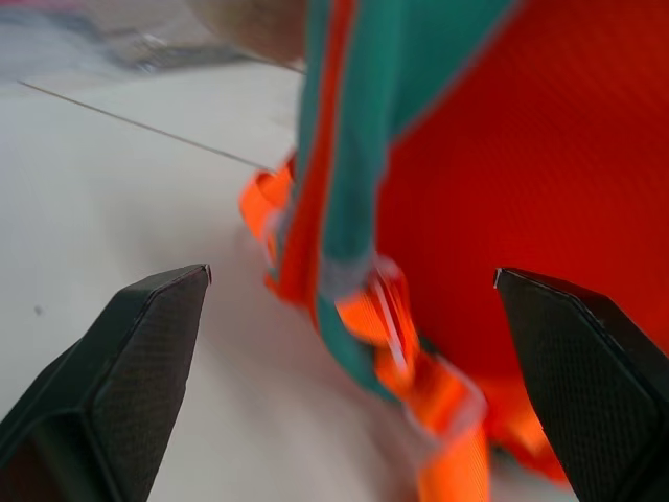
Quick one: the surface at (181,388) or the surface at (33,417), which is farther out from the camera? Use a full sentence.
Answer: Measured from the camera, the farther of the surface at (33,417) and the surface at (181,388) is the surface at (181,388).
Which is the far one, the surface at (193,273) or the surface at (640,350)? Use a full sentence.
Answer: Of the surface at (193,273) and the surface at (640,350), the one sitting further away is the surface at (193,273).
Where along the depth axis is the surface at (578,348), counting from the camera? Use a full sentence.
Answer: From the lens, the surface at (578,348) is about 2.8 in away.
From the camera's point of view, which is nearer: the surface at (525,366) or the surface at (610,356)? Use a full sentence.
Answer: From the camera's viewpoint, the closer of the surface at (525,366) and the surface at (610,356) is the surface at (610,356).
